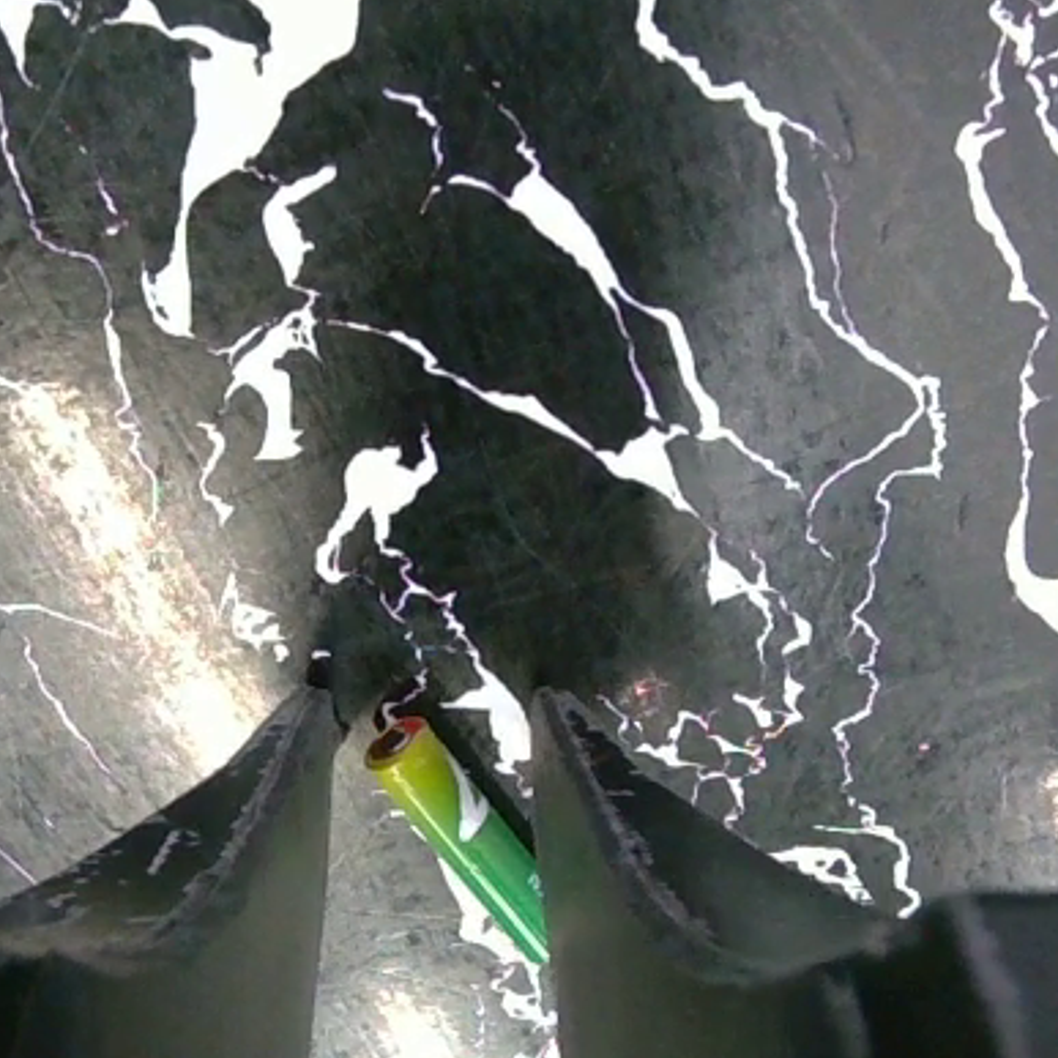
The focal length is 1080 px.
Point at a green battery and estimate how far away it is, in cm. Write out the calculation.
Pixel: (411, 761)
Edges: (443, 862), (498, 817)
Span in pixels = sqrt((498 - 443)^2 + (862 - 817)^2) = 71 px
True span ≈ 1.0 cm
Distance from the camera = focal length * true span / span in pixels = 1080 * 1.0 / 71 = 15.2 cm
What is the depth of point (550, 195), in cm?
12.4
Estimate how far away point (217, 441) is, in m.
0.14
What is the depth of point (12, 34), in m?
0.12
